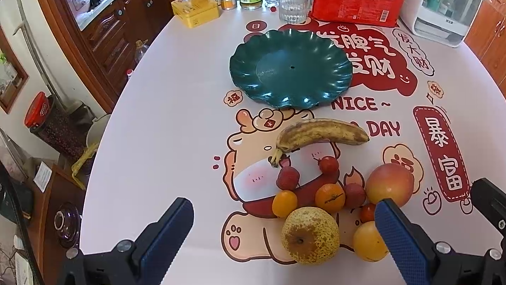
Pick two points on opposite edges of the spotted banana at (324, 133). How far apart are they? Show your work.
Physical size: about 13.1 cm
Edges: (275, 147), (357, 125)
Size in pixels = sqrt((357 - 275)^2 + (147 - 125)^2) = 85 px
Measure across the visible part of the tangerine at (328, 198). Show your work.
Physical size: about 3.9 cm
Edges: (314, 198), (345, 198)
Size in pixels = 345 - 314 = 31 px
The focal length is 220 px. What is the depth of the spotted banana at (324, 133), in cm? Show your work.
Depth = focal length * physical size / size in pixels = 220 * 13.1 / 85 = 33.9 cm
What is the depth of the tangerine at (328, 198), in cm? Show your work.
Depth = focal length * physical size / size in pixels = 220 * 3.9 / 31 = 27.7 cm
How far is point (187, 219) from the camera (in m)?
0.101
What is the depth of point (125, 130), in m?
0.346
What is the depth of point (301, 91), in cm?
38.9
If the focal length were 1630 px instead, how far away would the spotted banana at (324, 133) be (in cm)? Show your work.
Depth = focal length * physical size / size in pixels = 1630 * 13.1 / 85 = 251.2 cm
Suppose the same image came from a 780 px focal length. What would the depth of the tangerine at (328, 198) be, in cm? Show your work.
Depth = focal length * physical size / size in pixels = 780 * 3.9 / 31 = 98.1 cm
